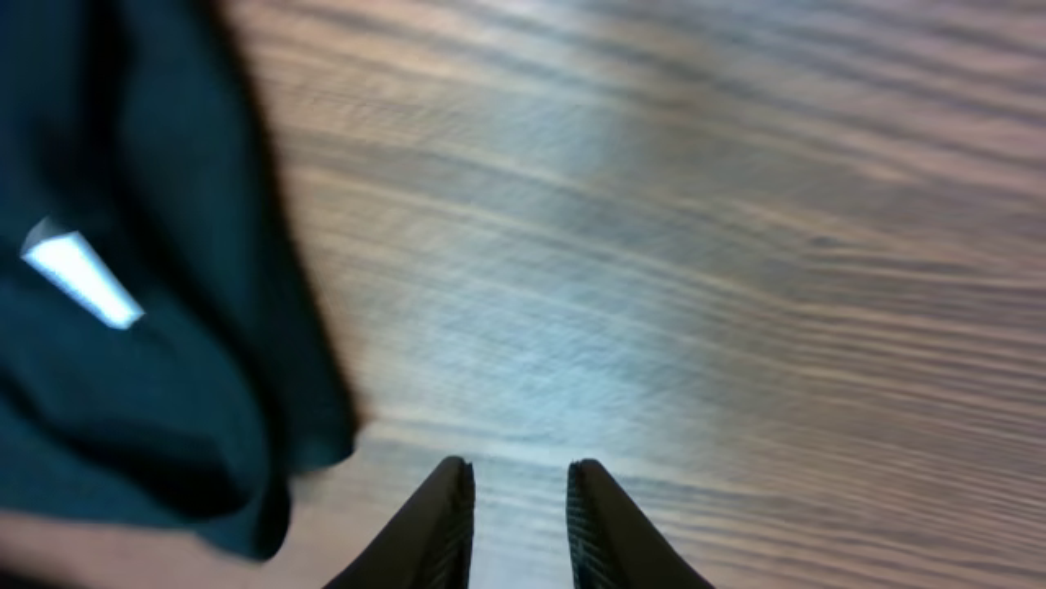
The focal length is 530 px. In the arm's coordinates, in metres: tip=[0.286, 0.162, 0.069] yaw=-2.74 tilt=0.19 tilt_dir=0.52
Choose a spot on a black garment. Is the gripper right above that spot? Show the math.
Black garment: pixel (169, 414)
Where the gripper would land: (566, 297)
Error right in the image ≈ -0.154 m
Error up in the image ≈ -0.063 m
Image right, in the arm's axes = (cos(yaw), sin(yaw)) = (cos(-2.74), sin(-2.74)) = (-0.920, -0.391)
Image up, in the arm's axes = (-sin(yaw), cos(yaw)) = (0.391, -0.920)
Move = error right × image right + error up × image up = -0.154 × (-0.920, -0.391) + (-0.063) × (0.391, -0.920) = (0.117, 0.118) m
Target = tip + move = (0.286, 0.162) + (0.117, 0.118) = (0.403, 0.280) m
Length of the move = √(0.117² + 0.118²) = 0.166 m
Lined up (within 0.02 m)? 0.166 ≥ 0.02, so no
